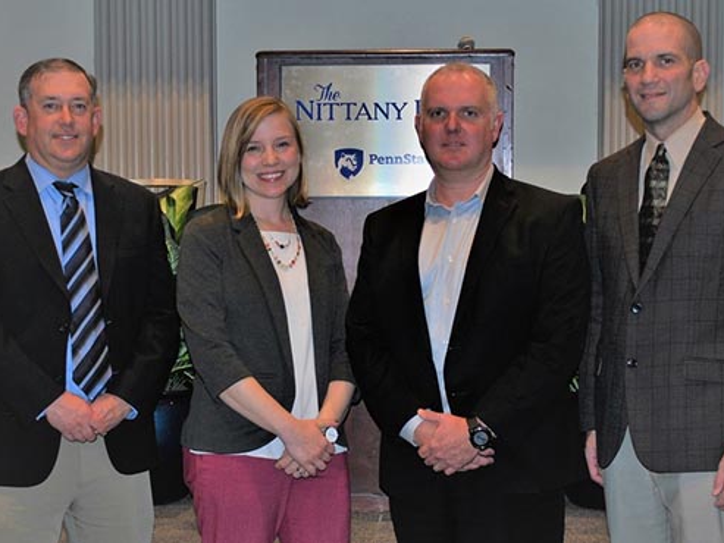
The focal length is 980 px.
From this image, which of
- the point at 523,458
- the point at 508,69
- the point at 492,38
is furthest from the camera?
the point at 492,38

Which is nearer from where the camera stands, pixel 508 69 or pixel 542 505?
pixel 542 505

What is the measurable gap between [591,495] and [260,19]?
13.4 feet

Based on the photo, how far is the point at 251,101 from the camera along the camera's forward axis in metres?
2.41

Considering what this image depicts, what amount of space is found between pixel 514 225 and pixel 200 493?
0.97 metres

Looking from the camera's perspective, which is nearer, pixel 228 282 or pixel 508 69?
pixel 228 282

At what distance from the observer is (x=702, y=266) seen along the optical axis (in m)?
2.21

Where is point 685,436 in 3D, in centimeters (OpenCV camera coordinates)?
(74, 38, 224)

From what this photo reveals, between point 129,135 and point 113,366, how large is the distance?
4706 mm

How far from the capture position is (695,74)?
2.28 m

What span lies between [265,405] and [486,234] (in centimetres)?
65

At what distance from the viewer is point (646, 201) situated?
233 centimetres

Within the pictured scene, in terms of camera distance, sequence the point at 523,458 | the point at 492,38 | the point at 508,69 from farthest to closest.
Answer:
the point at 492,38 → the point at 508,69 → the point at 523,458

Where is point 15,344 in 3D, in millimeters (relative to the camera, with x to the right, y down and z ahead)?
(-826, 173, 2353)

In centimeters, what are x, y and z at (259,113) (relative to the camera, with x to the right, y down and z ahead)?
(-25, -38, 237)

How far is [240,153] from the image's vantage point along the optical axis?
2393 millimetres

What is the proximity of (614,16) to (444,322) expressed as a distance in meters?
5.00

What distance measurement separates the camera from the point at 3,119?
695cm

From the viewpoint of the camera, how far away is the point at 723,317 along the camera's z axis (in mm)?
2211

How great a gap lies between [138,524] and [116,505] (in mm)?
85

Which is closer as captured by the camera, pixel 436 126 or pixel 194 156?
pixel 436 126

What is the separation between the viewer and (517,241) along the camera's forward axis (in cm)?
229

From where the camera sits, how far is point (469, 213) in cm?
239
